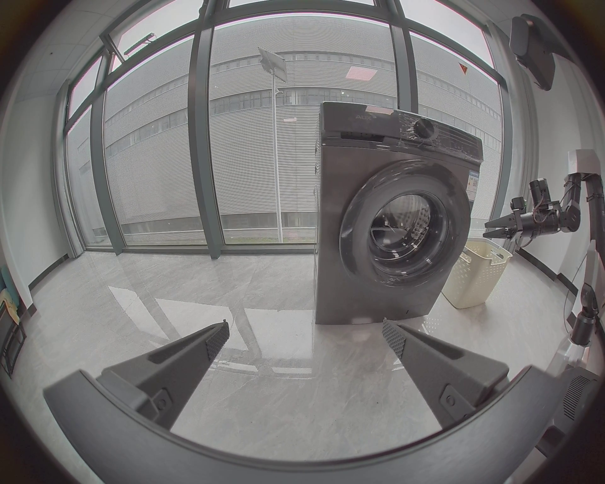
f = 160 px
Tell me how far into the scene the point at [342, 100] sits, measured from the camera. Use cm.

About 88.3 cm from the camera.

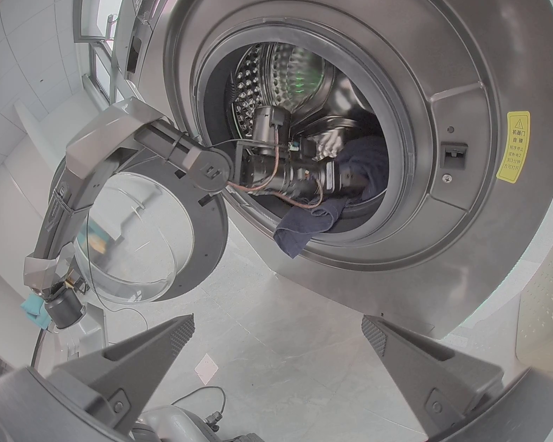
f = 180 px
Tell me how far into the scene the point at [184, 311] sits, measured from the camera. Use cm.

About 74.6 cm from the camera.

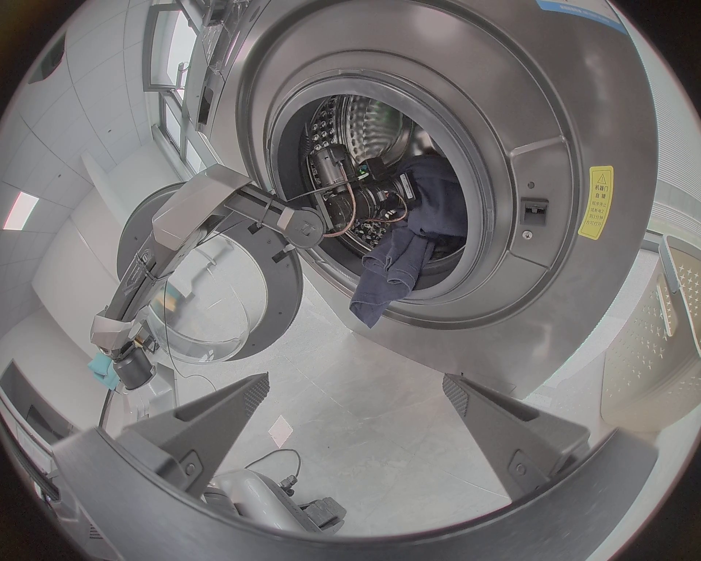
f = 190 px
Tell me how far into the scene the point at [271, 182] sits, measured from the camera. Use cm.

About 28.9 cm from the camera.

